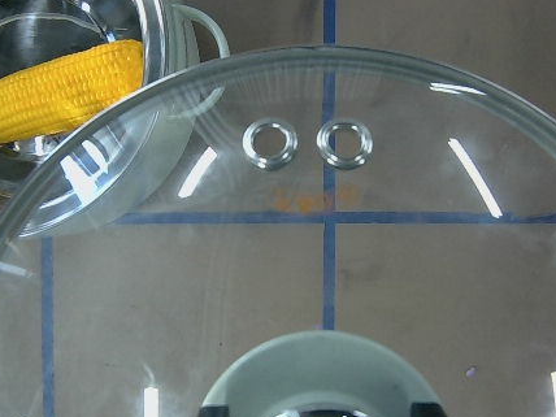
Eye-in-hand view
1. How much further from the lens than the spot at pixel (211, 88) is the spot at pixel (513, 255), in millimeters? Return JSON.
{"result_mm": 239}
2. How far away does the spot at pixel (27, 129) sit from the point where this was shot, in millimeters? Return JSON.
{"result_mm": 427}
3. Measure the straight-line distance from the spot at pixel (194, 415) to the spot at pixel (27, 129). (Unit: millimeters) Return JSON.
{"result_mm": 244}
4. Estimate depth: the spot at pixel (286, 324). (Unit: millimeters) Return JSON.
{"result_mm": 485}
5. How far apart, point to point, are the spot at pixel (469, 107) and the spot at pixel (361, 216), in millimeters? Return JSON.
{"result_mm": 295}
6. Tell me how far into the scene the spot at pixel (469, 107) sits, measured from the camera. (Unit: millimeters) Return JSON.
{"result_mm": 200}
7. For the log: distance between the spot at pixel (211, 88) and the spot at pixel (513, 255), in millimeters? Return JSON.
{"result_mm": 319}
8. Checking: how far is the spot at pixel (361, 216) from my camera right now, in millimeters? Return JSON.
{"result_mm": 492}
